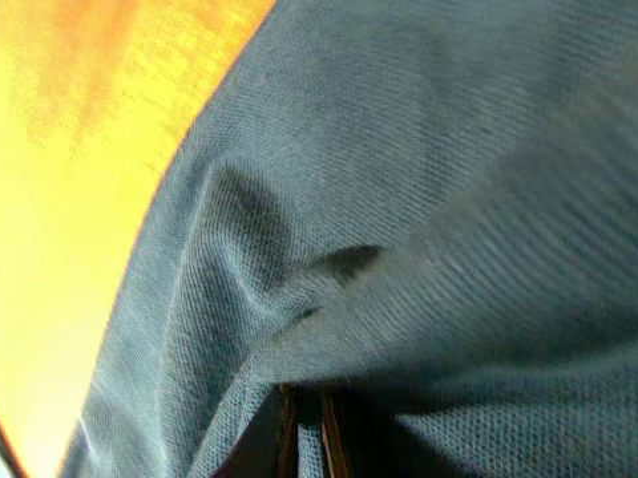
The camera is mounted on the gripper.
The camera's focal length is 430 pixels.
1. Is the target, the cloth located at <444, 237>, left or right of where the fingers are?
Right
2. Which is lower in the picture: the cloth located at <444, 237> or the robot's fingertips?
The robot's fingertips
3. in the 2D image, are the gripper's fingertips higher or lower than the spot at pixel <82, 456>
Higher
